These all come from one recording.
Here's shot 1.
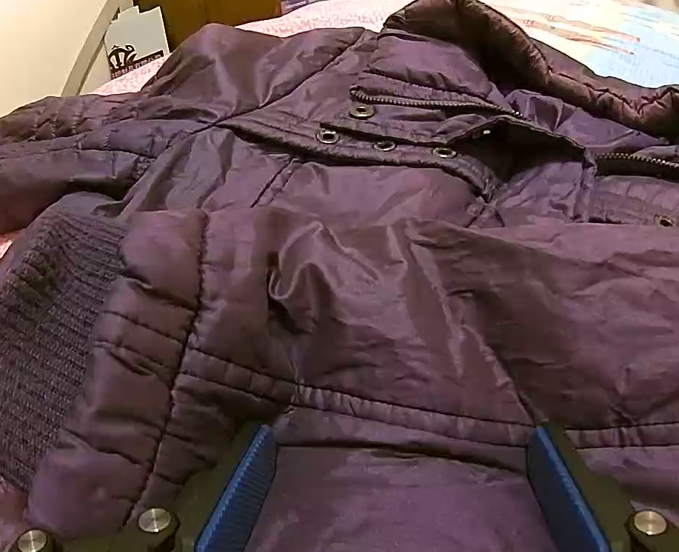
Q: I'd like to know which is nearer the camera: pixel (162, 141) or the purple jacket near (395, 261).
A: the purple jacket near (395, 261)
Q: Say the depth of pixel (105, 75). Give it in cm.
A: 147.8cm
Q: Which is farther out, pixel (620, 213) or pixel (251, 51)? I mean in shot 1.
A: pixel (251, 51)
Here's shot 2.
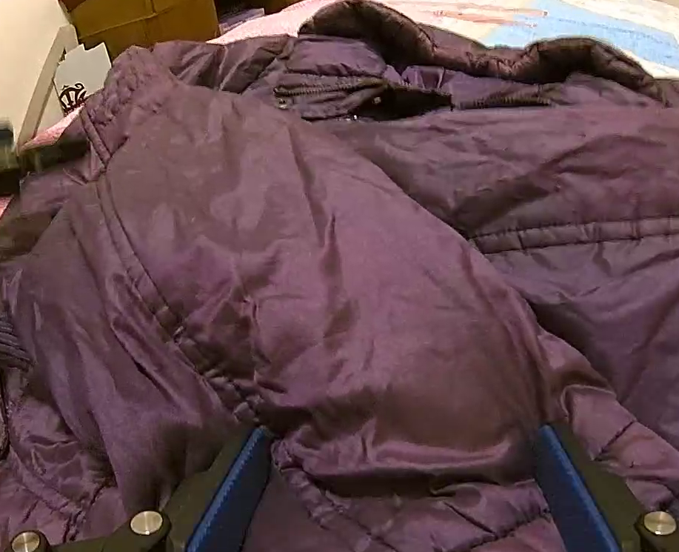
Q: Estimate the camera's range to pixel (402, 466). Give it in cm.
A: 9.2cm
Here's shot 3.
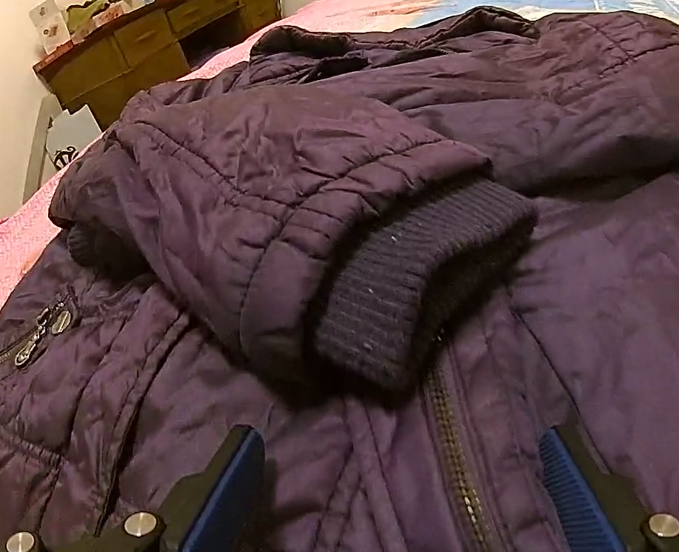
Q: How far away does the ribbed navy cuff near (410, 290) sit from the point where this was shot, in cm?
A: 12.1cm
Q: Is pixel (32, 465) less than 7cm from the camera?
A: no
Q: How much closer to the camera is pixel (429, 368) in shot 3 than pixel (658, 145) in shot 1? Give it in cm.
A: 5.3cm
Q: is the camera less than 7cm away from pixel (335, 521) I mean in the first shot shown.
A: no
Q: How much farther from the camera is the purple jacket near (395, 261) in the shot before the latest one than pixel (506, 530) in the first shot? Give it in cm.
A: 4.0cm
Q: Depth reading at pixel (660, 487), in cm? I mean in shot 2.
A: 8.1cm
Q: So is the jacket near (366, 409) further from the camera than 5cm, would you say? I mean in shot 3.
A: yes
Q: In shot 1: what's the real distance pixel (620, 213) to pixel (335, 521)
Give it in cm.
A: 13.8cm
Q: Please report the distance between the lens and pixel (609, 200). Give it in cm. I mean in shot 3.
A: 15.8cm
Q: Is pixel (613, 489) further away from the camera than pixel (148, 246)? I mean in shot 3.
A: no
